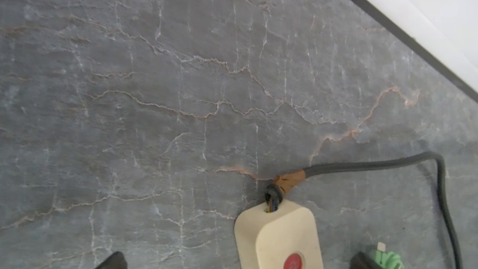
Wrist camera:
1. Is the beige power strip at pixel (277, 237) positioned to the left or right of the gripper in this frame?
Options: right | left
right
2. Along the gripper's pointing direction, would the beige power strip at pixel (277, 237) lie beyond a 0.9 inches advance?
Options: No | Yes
Yes
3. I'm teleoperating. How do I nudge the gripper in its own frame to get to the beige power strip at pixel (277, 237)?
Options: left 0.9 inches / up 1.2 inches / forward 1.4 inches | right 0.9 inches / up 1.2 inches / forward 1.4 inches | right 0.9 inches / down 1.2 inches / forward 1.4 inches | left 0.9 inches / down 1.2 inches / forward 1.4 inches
right 0.9 inches / down 1.2 inches / forward 1.4 inches
